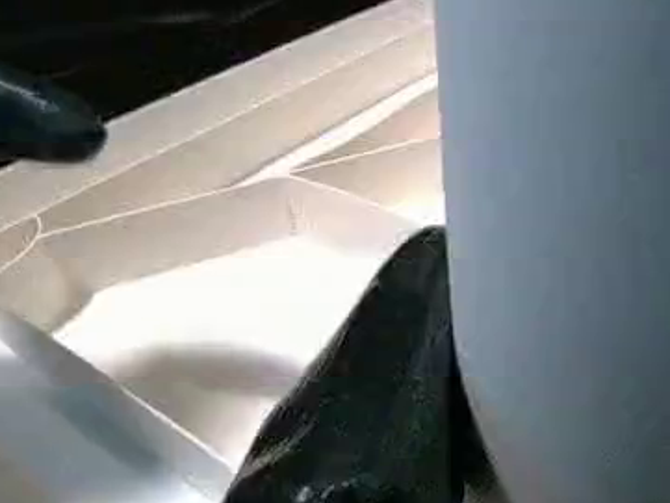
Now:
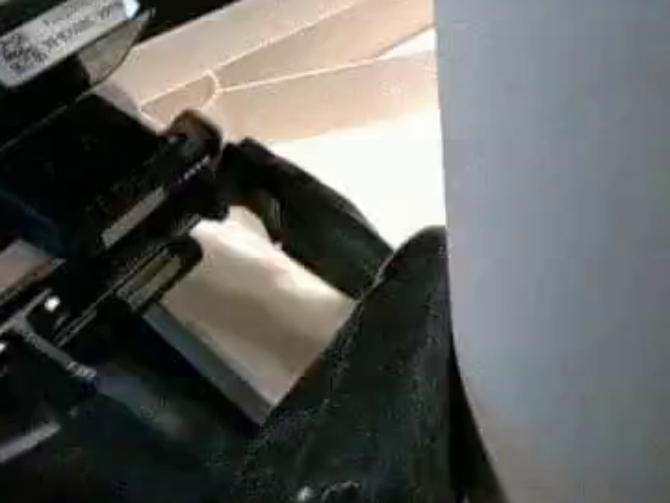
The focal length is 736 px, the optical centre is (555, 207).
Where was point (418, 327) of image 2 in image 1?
on the gripper
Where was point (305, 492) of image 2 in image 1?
on the gripper
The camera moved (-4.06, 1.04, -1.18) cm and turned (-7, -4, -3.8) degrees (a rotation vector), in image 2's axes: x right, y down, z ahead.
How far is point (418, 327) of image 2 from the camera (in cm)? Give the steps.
In image 1: it moves with the camera, so can't triangulate
Estimated depth ~ 7.0 cm
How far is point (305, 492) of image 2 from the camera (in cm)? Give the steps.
In image 1: it moves with the camera, so can't triangulate
Estimated depth ~ 5.4 cm
